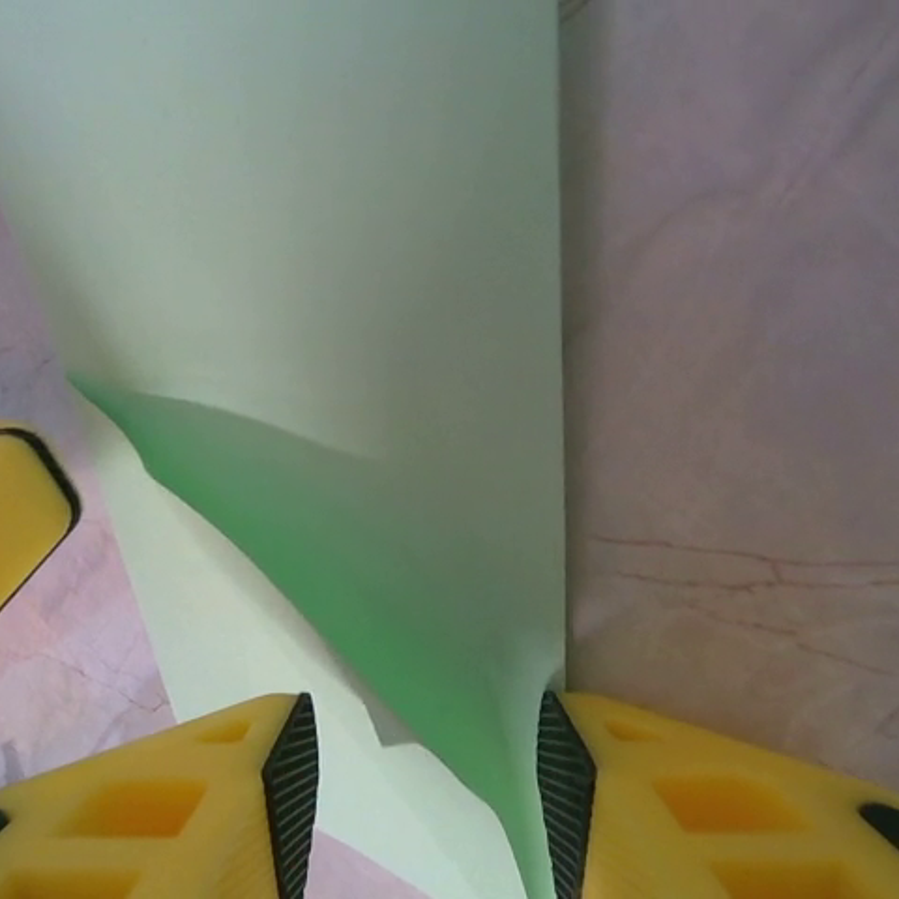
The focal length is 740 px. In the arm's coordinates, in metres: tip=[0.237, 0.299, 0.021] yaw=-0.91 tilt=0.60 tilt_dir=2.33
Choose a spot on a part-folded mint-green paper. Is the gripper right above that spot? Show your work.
Part-folded mint-green paper: pixel (280, 206)
Where the gripper would land: (472, 674)
Gap right in the picture ≈ -0.026 m
Gap up in the picture ≈ 0.059 m
Picture right, in the arm's axes = (cos(yaw), sin(yaw)) = (cos(-0.91), sin(-0.91)) = (0.614, -0.790)
Picture up, in the arm's axes = (-sin(yaw), cos(yaw)) = (0.790, 0.614)
Move = gap right · picture right + gap up · picture up = -0.026 · (0.614, -0.790) + 0.059 · (0.790, 0.614) = (0.031, 0.057) m
New position = tip + move = (0.237, 0.299) + (0.031, 0.057) = (0.268, 0.356) m
Length of the move = √(0.031² + 0.057²) = 0.065 m
Lined up (within 0.02 m)? 0.065 ≥ 0.02, so no
